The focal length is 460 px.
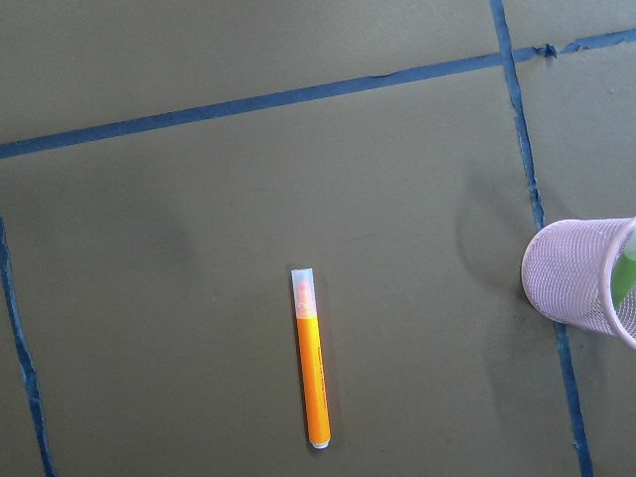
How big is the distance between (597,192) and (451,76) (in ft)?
0.491

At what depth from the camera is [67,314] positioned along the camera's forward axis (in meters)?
0.336

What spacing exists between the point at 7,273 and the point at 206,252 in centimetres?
14.2

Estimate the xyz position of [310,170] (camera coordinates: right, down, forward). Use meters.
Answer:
(-0.006, -0.054, 0.351)

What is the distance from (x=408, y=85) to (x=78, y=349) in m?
0.316

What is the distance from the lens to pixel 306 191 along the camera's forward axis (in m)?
0.351

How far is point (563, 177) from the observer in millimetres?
366

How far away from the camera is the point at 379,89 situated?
355 millimetres

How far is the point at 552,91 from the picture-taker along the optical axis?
366 millimetres

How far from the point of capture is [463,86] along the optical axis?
14.18 inches

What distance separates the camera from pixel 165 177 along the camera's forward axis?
1.123 feet

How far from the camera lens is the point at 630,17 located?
371 millimetres

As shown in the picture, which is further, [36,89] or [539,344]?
[539,344]

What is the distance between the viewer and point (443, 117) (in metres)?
0.359

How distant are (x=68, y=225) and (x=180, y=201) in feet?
0.270

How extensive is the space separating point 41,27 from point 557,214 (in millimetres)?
416

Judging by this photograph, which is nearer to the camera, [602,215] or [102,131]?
[102,131]

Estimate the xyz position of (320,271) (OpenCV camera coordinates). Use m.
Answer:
(0.002, 0.023, 0.352)

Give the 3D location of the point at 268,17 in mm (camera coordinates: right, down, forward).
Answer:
(-37, -169, 348)

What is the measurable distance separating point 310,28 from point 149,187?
0.170 meters

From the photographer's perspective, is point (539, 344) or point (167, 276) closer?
point (167, 276)
